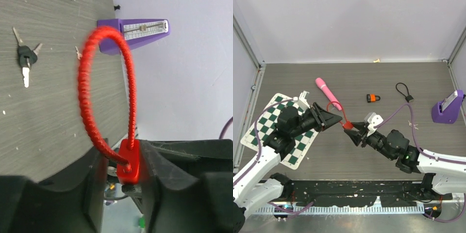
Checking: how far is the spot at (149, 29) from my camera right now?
23.0 inches.
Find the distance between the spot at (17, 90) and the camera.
14.0 inches.
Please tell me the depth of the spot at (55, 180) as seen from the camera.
2.8 inches.
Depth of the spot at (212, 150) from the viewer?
8.4 inches.
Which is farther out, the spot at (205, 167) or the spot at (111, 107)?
The spot at (111, 107).
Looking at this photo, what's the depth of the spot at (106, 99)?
25.4 inches.
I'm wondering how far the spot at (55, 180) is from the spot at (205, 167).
7.7 inches.
